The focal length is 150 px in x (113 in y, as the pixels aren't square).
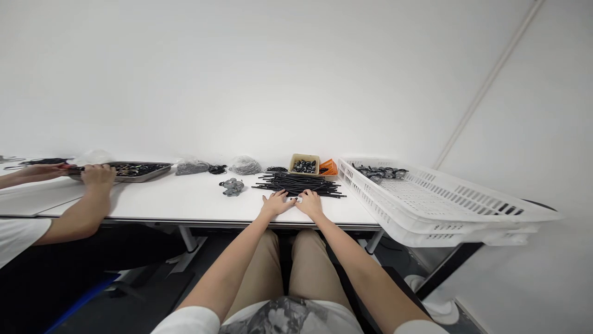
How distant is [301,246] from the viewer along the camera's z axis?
598mm

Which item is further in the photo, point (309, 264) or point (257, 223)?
point (309, 264)

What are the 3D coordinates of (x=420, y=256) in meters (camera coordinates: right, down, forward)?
(0.881, 0.870, 1.067)

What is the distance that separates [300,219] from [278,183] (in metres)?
0.256

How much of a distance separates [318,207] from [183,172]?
2.370 feet

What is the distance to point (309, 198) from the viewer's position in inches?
19.97

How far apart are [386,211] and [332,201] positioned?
0.204 metres

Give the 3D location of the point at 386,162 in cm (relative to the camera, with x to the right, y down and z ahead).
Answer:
(53.6, -3.2, 90.4)

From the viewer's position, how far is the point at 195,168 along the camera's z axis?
76.6 centimetres

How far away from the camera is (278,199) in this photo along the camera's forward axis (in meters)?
0.509

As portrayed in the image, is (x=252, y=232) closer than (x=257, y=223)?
Yes

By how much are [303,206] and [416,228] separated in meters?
0.309

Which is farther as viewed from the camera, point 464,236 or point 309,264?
point 309,264

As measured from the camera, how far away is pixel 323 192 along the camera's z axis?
63.5cm

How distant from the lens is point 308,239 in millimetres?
622

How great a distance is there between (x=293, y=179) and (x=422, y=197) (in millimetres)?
607

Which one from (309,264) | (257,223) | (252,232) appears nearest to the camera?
(252,232)

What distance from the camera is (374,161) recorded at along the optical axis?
903mm

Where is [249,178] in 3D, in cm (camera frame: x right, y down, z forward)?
(-25.6, 8.1, 74.7)

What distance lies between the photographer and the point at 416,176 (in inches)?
31.94

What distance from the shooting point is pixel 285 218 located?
18.19 inches

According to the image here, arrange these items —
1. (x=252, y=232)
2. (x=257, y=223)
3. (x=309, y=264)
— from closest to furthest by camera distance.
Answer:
(x=252, y=232), (x=257, y=223), (x=309, y=264)

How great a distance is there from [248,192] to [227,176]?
0.223 metres
